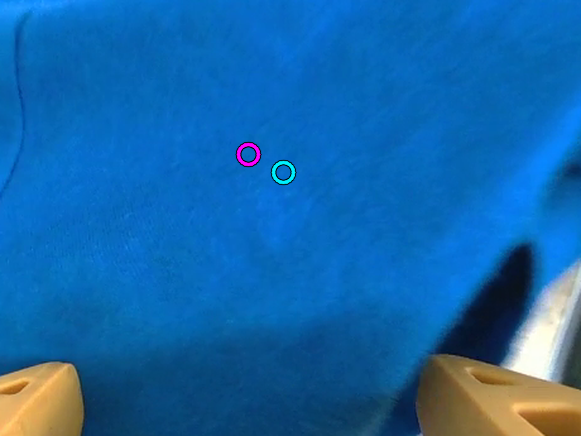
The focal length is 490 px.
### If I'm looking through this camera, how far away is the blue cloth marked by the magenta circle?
Approximately 8.3 cm.

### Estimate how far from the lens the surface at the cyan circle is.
Approximately 8.2 cm.

